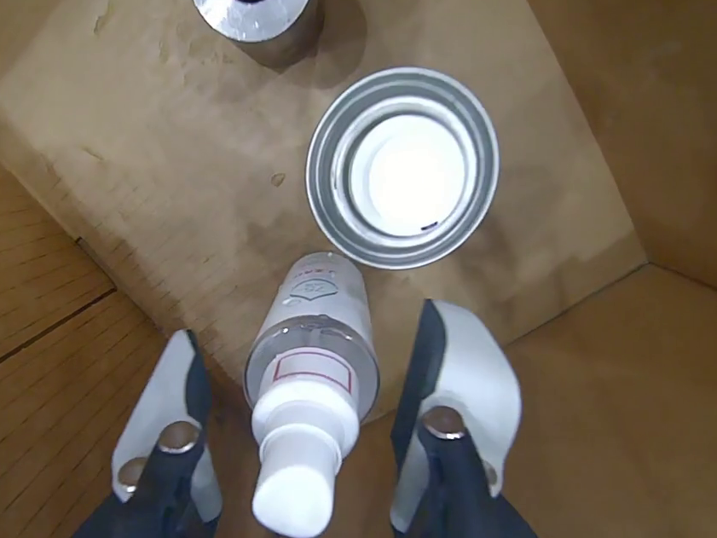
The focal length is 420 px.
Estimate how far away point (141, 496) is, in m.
0.08
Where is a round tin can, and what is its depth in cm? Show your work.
Location: (401, 173)
Edge pixels: (402, 67), (402, 268)
Size in the image = 268 - 67 = 201 px
Real size ≈ 6.1 cm
Depth = focal length · real size / size in the image = 420 · 6.1 / 201 = 12.7 cm
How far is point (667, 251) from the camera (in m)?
0.17
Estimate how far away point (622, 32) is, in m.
0.11
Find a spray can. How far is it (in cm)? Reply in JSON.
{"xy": [310, 373], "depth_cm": 8.9}
